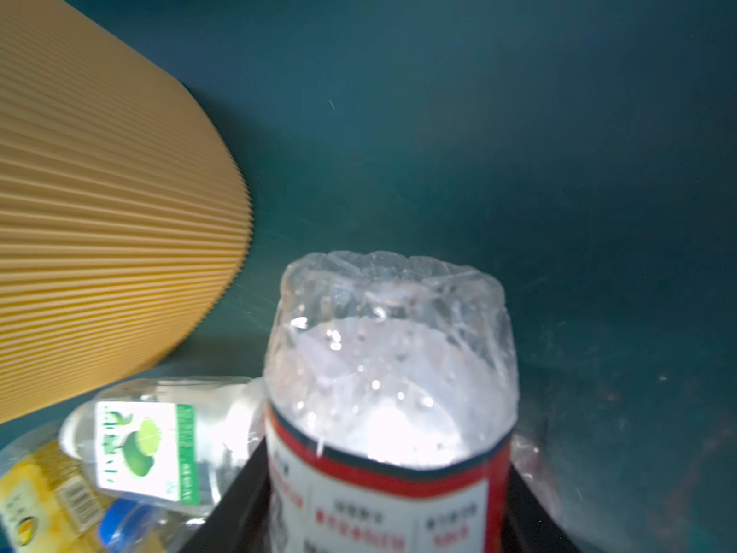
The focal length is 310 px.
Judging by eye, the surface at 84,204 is 0.125 m from the camera.
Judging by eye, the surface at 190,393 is 0.193 m from the camera.
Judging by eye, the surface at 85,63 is 0.140 m from the camera.
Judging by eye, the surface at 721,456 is 0.132 m from the camera.
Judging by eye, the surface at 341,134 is 0.193 m from the camera.
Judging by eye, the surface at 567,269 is 0.149 m from the camera.
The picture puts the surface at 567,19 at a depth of 0.146 m.
